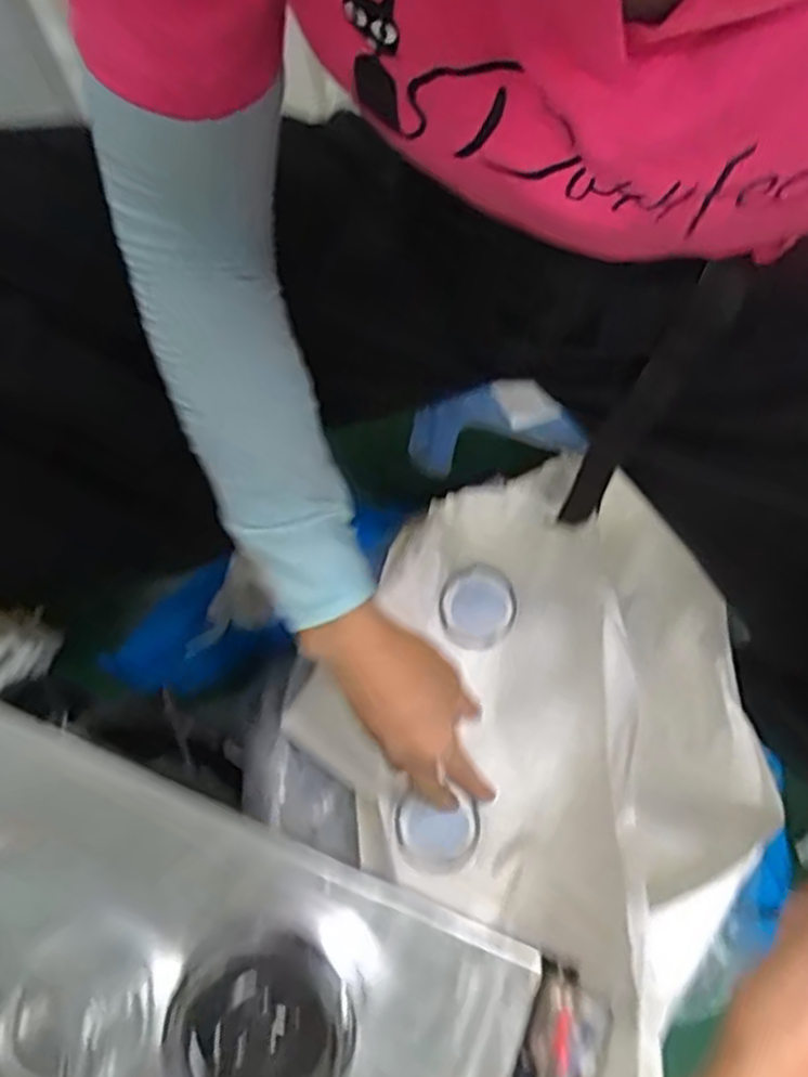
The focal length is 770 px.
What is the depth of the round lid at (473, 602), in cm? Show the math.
Edges: (477, 564), (477, 650)
True span ≈ 7.6 cm
Span in the image = 650 − 564 = 86 px
Distance = focal length × true span / span in the image = 770 × 7.6 / 86 = 68.0 cm
